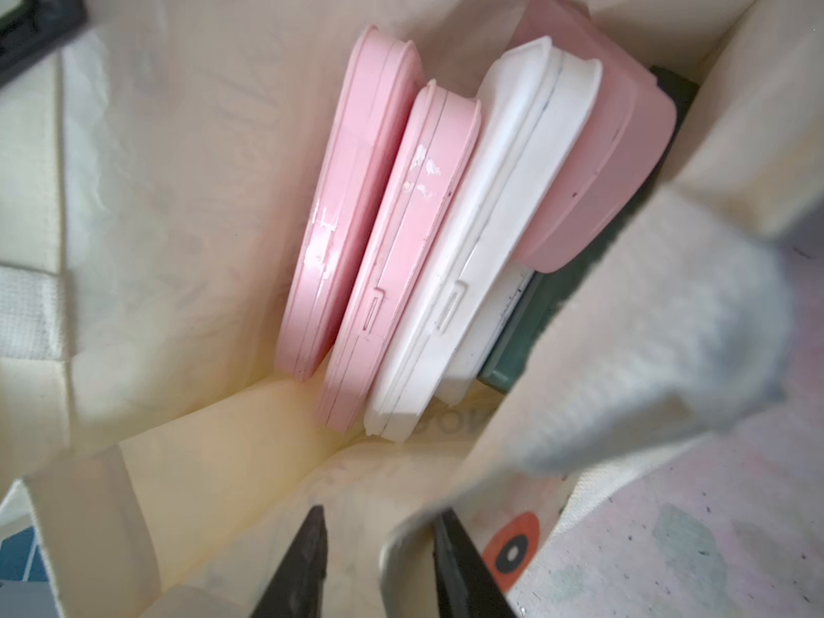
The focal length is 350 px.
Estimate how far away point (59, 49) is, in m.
0.104
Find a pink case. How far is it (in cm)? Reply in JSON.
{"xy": [443, 125], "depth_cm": 12.1}
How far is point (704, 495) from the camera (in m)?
0.212
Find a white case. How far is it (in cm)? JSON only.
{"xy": [536, 95], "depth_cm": 11.2}
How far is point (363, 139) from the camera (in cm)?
13.3
